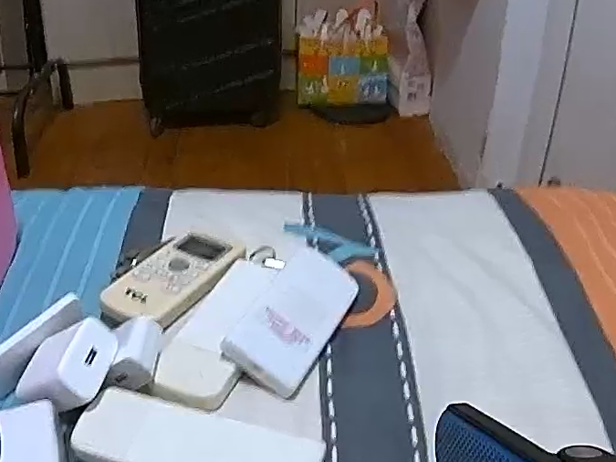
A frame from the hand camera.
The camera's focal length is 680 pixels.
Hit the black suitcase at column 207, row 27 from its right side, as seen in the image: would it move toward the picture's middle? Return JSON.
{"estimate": "no"}
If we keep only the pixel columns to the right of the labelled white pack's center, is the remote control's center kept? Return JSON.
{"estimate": "no"}
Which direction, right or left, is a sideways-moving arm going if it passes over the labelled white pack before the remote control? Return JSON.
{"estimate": "left"}
